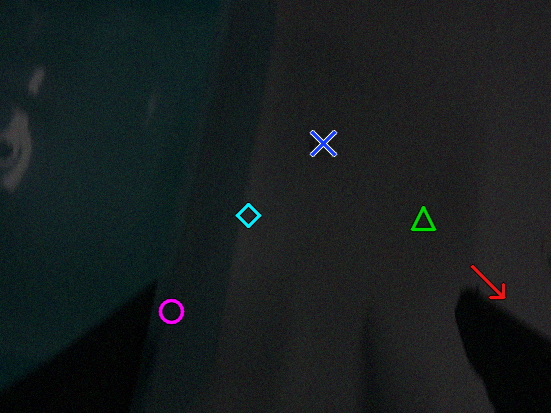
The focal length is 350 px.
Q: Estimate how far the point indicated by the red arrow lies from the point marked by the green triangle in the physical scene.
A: Looks like 5.1 centimetres.
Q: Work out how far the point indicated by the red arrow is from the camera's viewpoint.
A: Its depth is about 16.5 centimetres.
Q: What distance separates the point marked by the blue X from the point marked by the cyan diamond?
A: I'd say 5.7 centimetres.
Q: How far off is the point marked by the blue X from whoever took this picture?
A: I'd say 18.9 centimetres.
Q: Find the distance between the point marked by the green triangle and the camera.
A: About 17.6 centimetres.
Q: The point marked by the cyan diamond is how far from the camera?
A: The depth is 18.1 centimetres.
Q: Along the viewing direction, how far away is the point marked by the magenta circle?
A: Depth: 8.4 centimetres.
